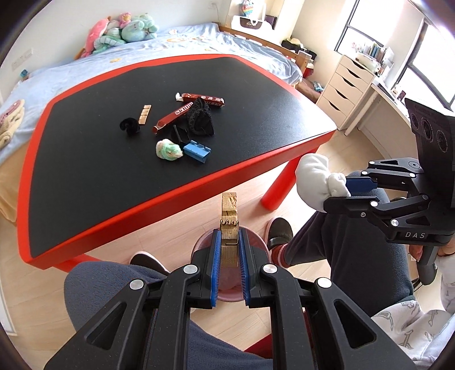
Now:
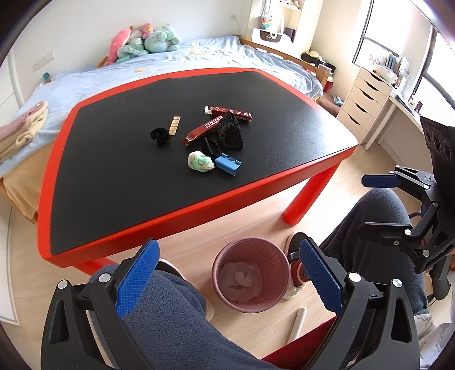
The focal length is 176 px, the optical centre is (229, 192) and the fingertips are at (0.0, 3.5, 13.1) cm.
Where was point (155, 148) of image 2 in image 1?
[125, 138]
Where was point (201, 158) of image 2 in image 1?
[169, 146]
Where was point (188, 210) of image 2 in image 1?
[158, 201]
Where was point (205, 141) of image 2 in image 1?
[174, 128]
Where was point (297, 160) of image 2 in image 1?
[271, 145]
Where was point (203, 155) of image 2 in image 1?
[171, 143]
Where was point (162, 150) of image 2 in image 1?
[132, 141]
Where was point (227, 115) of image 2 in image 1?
[197, 101]
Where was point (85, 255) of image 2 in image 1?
[63, 254]
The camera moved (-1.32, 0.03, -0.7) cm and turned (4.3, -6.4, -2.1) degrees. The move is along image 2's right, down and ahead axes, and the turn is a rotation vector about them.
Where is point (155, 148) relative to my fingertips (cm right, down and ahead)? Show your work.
Same point in image 1: (125, 138)
Lens distortion: too large to triangulate
Depth ≈ 25.7 cm
Right of the camera ≈ -11.9 cm
Down from the camera ≈ -7.2 cm
Offset = (right, down, depth) - fingertips = (-11.9, -7.2, 25.7) - (0.0, 3.5, 13.1) = (-11.9, -10.7, 12.6) cm
If I closed now, would that point be between the fingertips? no
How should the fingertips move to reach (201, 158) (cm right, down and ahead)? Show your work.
Same point in image 1: (169, 146)
Lens distortion: small
Corrected for the turn = (169, 146) rotated by (-4.3, 6.4, 2.1) degrees = (192, 159)
Disparity in x = 192 - 201 = -9 px, too small to triangulate
Depth ≈ 23.0 cm
Right of the camera ≈ -3.8 cm
Down from the camera ≈ -4.6 cm
Offset = (right, down, depth) - fingertips = (-3.8, -4.6, 23.0) - (0.0, 3.5, 13.1) = (-3.8, -8.1, 9.9) cm
If I closed now, would that point be between the fingertips? no
